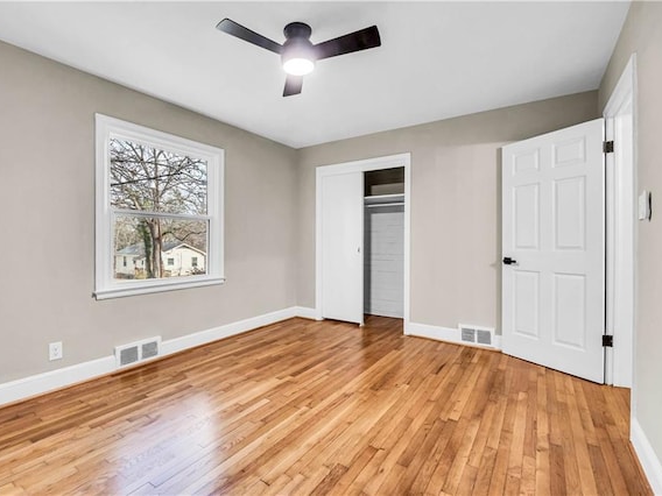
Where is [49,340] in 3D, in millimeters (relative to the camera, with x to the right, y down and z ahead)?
(-2121, 697, 2453)

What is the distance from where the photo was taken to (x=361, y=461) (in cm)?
171

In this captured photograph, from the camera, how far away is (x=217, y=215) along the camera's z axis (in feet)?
12.4

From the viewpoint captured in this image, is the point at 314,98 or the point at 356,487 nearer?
the point at 356,487

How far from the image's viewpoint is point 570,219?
2.90 metres

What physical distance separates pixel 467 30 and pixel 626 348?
260cm

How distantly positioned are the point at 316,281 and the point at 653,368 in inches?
143

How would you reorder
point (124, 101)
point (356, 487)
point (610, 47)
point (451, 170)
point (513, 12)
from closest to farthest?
point (356, 487)
point (513, 12)
point (610, 47)
point (124, 101)
point (451, 170)

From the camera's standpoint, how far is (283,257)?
474cm

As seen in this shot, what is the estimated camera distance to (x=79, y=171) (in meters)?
2.63

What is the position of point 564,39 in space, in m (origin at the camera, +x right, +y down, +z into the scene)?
(1.59, -1.43, 2.32)

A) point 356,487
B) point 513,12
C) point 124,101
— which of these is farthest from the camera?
point 124,101

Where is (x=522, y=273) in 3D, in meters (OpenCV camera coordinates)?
(1.82, 0.24, 3.23)

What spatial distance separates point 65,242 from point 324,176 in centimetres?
312

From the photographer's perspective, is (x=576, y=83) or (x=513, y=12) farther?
(x=576, y=83)

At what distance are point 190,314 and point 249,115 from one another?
2.25 m

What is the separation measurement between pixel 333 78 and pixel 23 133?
2.37 meters

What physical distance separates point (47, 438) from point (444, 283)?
11.7 ft

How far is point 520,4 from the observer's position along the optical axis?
1985 mm

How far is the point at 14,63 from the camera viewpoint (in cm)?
229

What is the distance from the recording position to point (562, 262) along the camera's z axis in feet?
9.65

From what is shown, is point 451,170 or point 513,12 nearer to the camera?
point 513,12

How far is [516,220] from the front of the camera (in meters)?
3.27
